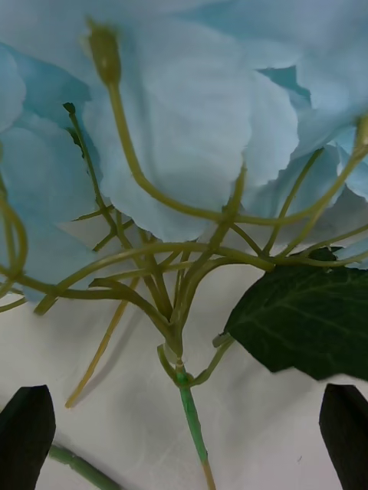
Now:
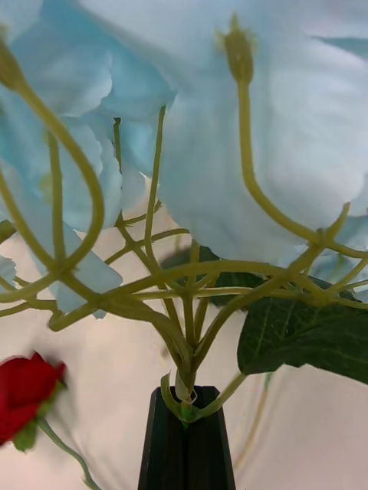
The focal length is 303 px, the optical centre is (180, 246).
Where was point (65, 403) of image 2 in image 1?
out of view
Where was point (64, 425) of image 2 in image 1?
out of view
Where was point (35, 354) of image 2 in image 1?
out of view
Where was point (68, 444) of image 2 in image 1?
out of view
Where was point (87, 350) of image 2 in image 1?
out of view
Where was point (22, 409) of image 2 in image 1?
out of view
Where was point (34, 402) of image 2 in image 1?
out of view
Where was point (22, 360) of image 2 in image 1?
out of view
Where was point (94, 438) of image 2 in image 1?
out of view
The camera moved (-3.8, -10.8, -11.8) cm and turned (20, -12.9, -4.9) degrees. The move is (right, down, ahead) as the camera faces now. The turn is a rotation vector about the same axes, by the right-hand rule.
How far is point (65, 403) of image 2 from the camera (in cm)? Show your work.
Same point in image 1: out of view, so can't triangulate
Depth by eye ≈ 32.1 cm
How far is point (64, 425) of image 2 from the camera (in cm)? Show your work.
Same point in image 1: out of view, so can't triangulate
Depth by eye ≈ 31.7 cm
